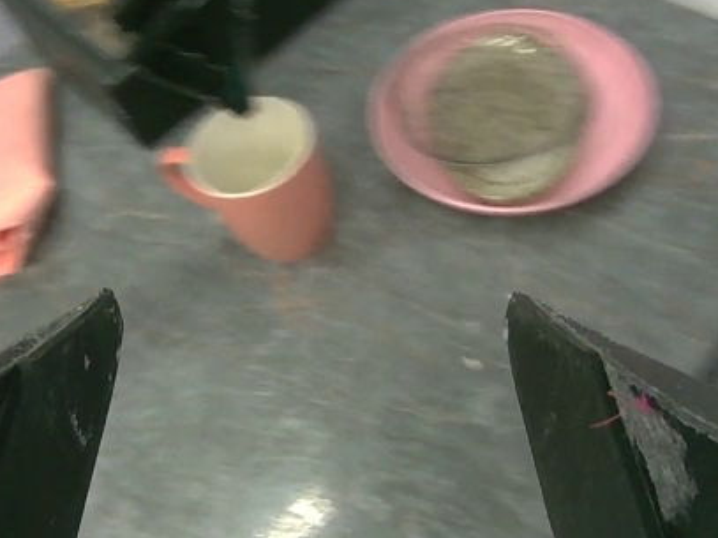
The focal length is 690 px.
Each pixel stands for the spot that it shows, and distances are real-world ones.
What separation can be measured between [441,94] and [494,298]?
178mm

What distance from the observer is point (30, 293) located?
536mm

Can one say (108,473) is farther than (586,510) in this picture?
Yes

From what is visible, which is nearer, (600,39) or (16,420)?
(16,420)

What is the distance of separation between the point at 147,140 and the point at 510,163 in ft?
1.00

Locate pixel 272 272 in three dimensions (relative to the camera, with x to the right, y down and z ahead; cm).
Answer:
(-6.4, 0.2, 50.5)

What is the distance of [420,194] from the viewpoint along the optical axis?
20.28 inches

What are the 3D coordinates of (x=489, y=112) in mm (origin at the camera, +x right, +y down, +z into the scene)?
(100, -120, 527)

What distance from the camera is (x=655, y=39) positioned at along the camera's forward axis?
1.798 ft

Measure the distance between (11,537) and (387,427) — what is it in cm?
34.8

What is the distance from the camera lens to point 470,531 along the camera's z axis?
39.7 centimetres

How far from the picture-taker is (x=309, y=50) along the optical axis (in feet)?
2.03

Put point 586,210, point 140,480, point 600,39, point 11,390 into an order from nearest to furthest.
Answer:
point 11,390, point 140,480, point 586,210, point 600,39

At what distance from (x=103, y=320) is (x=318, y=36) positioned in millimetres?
537

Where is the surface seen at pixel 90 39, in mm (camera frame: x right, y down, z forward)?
(-229, -196, 565)

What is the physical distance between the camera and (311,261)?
503 mm

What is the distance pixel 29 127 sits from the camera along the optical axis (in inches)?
23.77

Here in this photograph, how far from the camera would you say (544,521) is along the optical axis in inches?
15.48

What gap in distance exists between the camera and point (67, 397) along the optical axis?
117 millimetres

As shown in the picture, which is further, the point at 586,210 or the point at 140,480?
the point at 586,210

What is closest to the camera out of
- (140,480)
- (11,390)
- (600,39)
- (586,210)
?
(11,390)

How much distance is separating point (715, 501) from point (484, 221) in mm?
424

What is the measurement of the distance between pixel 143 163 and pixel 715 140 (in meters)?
0.45
